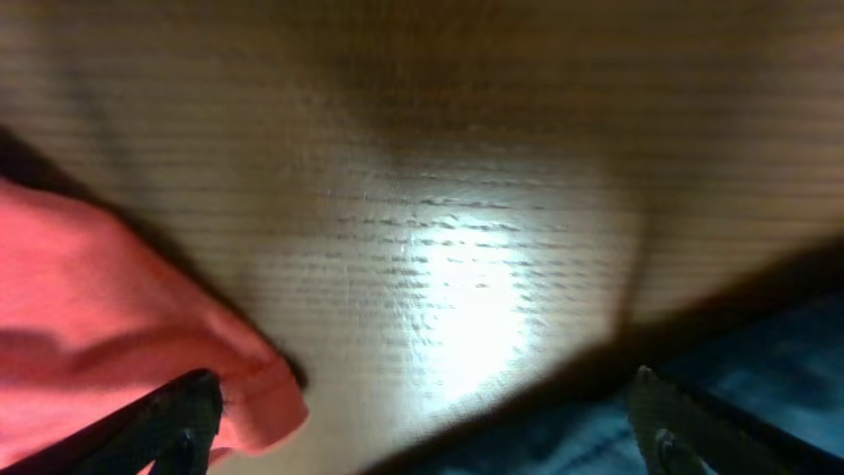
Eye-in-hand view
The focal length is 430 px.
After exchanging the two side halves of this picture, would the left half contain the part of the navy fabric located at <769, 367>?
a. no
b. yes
b

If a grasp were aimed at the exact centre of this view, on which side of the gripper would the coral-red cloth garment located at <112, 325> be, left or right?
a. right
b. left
b

